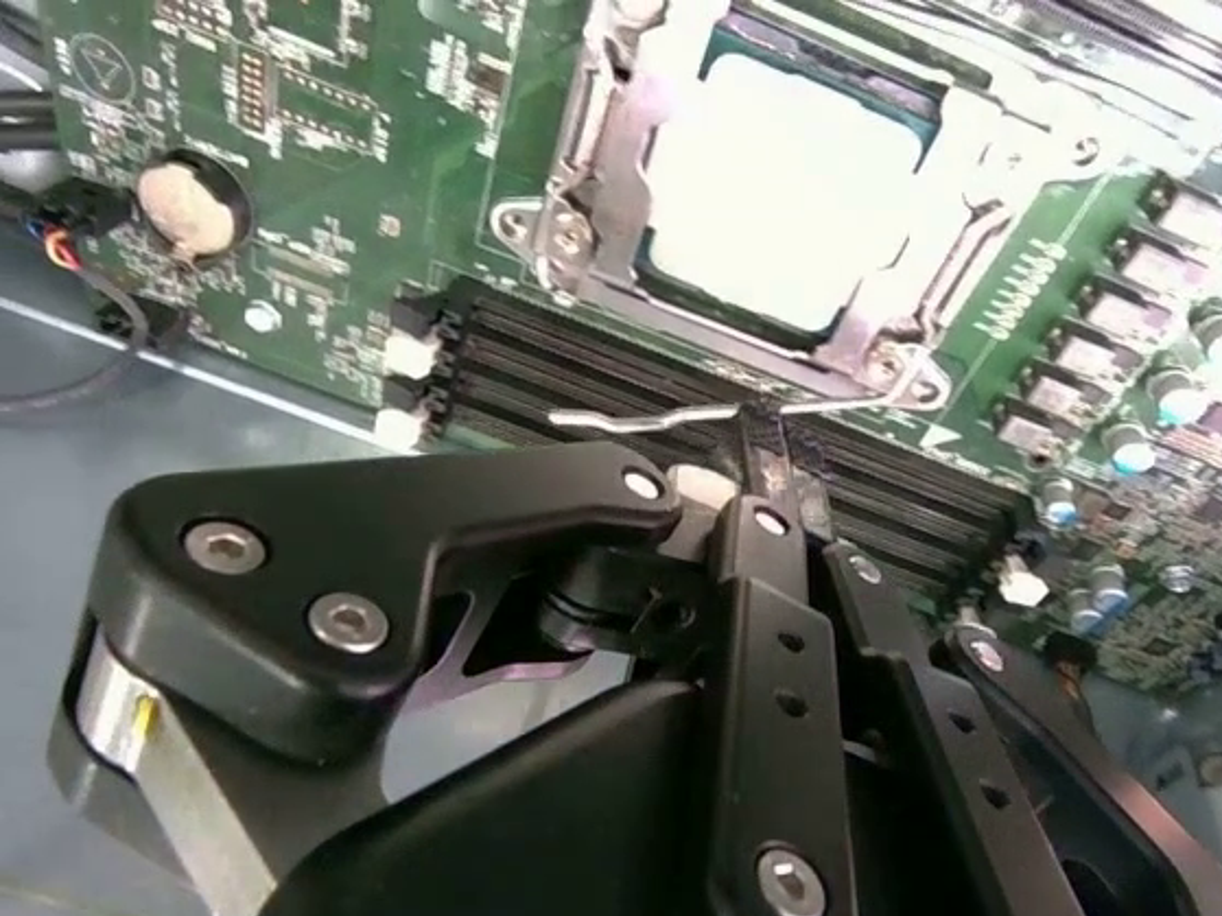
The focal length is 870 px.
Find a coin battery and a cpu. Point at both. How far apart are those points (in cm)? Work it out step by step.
Coin battery: at (193, 202), depth ≈ 17.8 cm
Cpu: at (799, 184), depth ≈ 15.6 cm
Gap across the image ≈ 12.3 cm
Depth gap = 17.8 - 15.6 = 2.2 cm
Distance = sqrt(gap across the image^2 + depth gap^2) = sqrt(12.3^2 + 2.2^2) = 12.5 cm
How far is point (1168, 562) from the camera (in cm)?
21.1
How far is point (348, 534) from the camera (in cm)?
8.0
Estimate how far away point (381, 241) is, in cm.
18.5
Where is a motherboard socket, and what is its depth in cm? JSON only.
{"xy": [573, 208], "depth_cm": 16.7}
